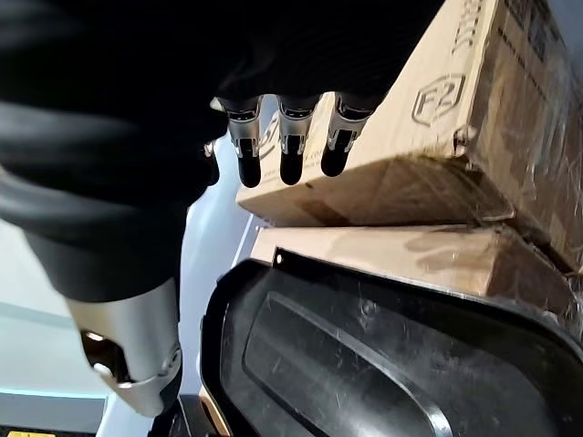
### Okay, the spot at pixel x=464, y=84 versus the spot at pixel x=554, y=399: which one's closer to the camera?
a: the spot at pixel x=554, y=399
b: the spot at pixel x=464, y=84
a: the spot at pixel x=554, y=399

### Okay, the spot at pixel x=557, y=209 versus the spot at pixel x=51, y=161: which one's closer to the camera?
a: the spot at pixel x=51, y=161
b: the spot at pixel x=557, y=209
a: the spot at pixel x=51, y=161

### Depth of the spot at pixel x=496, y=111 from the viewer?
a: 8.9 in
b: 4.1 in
a: 8.9 in

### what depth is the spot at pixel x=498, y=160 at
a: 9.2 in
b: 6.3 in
a: 9.2 in

